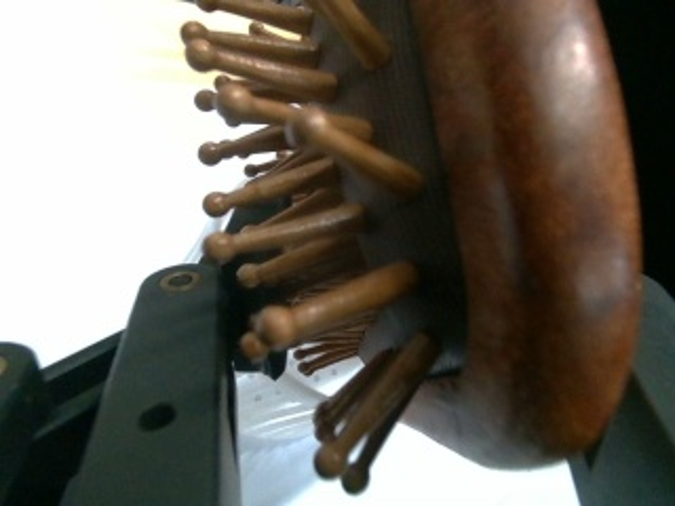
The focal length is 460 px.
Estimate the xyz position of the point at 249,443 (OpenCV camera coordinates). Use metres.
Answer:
(-0.038, 0.084, 0.201)

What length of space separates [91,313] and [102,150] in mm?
84

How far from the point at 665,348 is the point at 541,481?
28.3 centimetres

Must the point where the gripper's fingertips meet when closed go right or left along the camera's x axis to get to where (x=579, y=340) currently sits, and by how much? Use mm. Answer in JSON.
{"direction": "right", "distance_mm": 20}

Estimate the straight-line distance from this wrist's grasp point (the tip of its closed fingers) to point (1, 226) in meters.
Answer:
0.16

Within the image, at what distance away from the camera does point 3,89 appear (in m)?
0.21

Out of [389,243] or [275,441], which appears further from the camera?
[275,441]

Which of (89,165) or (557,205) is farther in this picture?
(89,165)

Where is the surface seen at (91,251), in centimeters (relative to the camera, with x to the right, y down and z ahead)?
(-10.7, 0.0, 20.1)

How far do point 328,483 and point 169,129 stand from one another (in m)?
0.20

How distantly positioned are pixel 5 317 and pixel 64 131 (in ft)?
0.31

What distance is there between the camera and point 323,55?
8.1 centimetres

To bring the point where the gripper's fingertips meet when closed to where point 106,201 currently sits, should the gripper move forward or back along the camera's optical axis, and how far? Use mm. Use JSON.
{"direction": "forward", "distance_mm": 107}

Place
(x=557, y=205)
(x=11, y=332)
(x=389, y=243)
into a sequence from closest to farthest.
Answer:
(x=557, y=205) → (x=389, y=243) → (x=11, y=332)

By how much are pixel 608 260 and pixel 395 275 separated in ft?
0.09

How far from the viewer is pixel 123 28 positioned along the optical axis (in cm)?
28.5

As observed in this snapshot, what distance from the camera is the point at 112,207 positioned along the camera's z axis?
0.21m

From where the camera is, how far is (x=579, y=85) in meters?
0.05

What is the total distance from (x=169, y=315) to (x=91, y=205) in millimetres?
165

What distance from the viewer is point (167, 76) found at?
275 millimetres

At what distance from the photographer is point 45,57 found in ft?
0.79

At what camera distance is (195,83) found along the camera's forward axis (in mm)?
283

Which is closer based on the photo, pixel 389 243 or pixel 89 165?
pixel 389 243

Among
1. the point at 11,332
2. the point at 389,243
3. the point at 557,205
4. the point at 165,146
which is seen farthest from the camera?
the point at 165,146

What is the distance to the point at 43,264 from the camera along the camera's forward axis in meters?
0.19

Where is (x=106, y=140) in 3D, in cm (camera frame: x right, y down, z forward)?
(-11.5, -5.6, 22.9)

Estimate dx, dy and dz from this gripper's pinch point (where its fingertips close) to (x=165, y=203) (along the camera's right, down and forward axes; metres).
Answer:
(-0.093, -0.020, 0.125)
